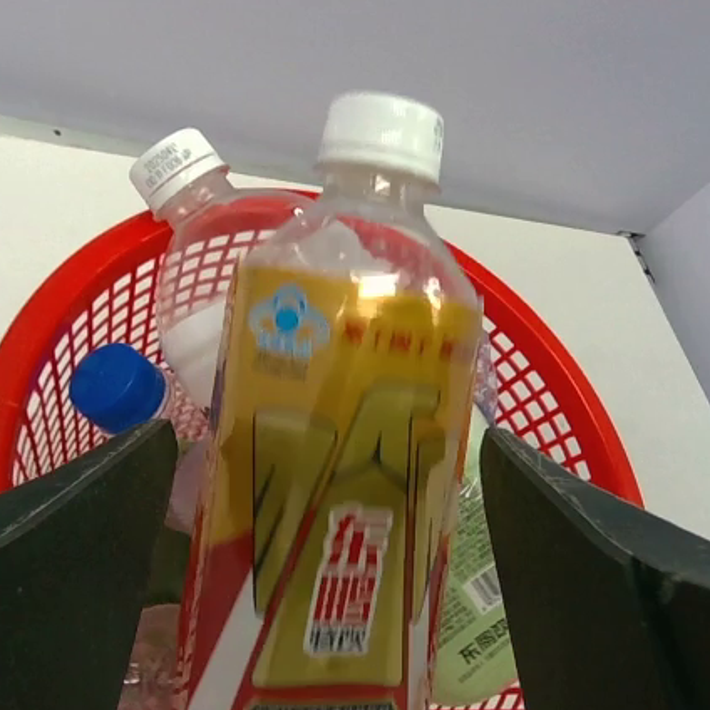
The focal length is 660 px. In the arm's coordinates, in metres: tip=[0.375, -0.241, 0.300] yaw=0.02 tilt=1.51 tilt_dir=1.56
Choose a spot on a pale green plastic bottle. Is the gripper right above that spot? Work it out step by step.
Pale green plastic bottle: at (478, 617)
Going straight down, the gripper lands at: (324, 439)
Gap right in the image ≈ 0.090 m
Gap up in the image ≈ -0.013 m
Image right, in the arm's axes = (cos(yaw), sin(yaw)) = (cos(0.02), sin(0.02)) = (1.000, 0.020)
Image up, in the arm's axes = (-sin(yaw), cos(yaw)) = (-0.020, 1.000)
Move = gap right × image right + gap up × image up = 0.090 × (1.000, 0.020) + (-0.013) × (-0.020, 1.000) = (0.090, -0.011) m
New position = tip + move = (0.375, -0.241) + (0.090, -0.011) = (0.465, -0.252) m
Length of the move = √(0.090² + (-0.011)²) = 0.091 m
Lined up (within 0.02 m)? 0.091 ≥ 0.02, so no
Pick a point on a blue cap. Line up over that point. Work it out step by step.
Blue cap: at (121, 387)
Going straight down, the gripper lands at: (324, 439)
Gap right in the image ≈ -0.041 m
Gap up in the image ≈ 0.048 m
Image right, in the arm's axes = (cos(yaw), sin(yaw)) = (cos(0.02), sin(0.02)) = (1.000, 0.020)
Image up, in the arm's axes = (-sin(yaw), cos(yaw)) = (-0.020, 1.000)
Move = gap right × image right + gap up × image up = -0.041 × (1.000, 0.020) + 0.048 × (-0.020, 1.000) = (-0.042, 0.047) m
New position = tip + move = (0.375, -0.241) + (-0.042, 0.047) = (0.333, -0.194) m
Length of the move = √((-0.042)² + 0.047²) = 0.063 m
Lined up before moving (within 0.02 m)? 0.063 ≥ 0.02, so no
